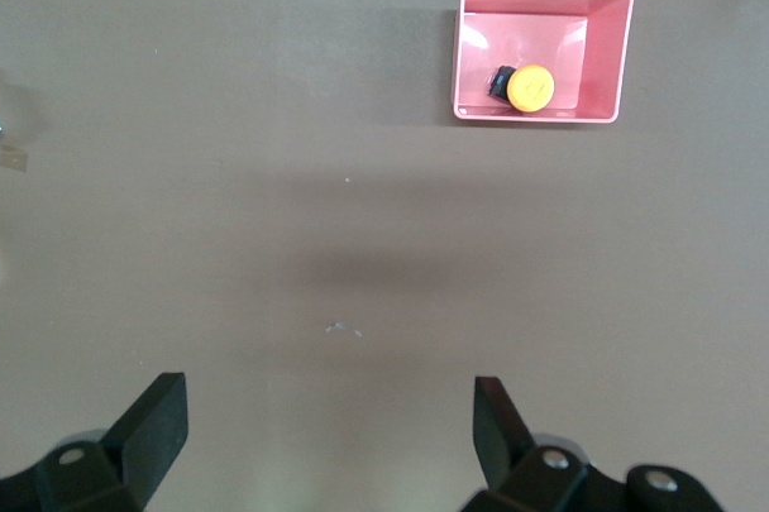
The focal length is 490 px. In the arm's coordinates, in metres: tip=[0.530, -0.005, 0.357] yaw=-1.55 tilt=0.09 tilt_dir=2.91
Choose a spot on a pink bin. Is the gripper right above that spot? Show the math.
Pink bin: at (605, 46)
Where the gripper would land: (361, 197)
Error right in the picture ≈ 0.223 m
Error up in the picture ≈ 0.147 m
Picture right, in the arm's axes = (cos(yaw), sin(yaw)) = (cos(-1.55), sin(-1.55)) = (0.021, -1.000)
Picture up, in the arm's axes = (-sin(yaw), cos(yaw)) = (1.000, 0.021)
Move = error right × picture right + error up × picture up = 0.223 × (0.021, -1.000) + 0.147 × (1.000, 0.021) = (0.152, -0.220) m
Target = tip + move = (0.530, -0.005) + (0.152, -0.220) = (0.682, -0.225) m
Distance to move = √(0.152² + (-0.220)²) = 0.267 m
Lined up (within 0.02 m)? 0.267 ≥ 0.02, so no
